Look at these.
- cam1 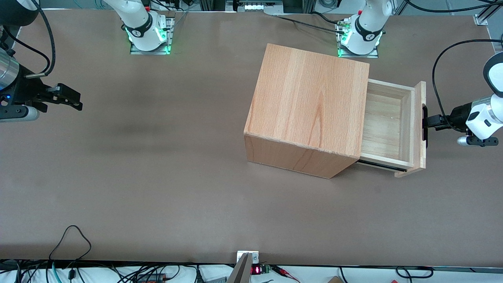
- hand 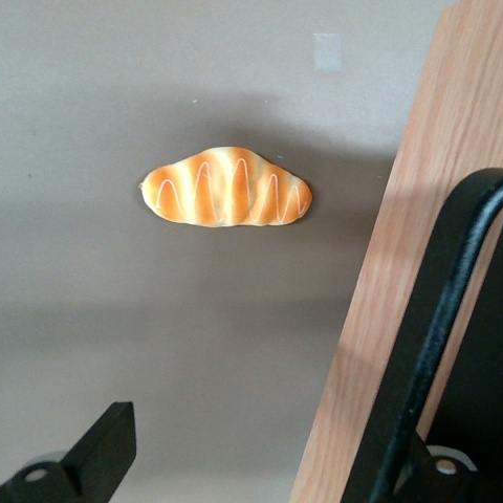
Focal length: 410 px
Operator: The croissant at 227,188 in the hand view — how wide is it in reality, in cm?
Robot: 5.9 cm
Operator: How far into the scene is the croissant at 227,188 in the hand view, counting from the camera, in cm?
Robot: 29.7 cm
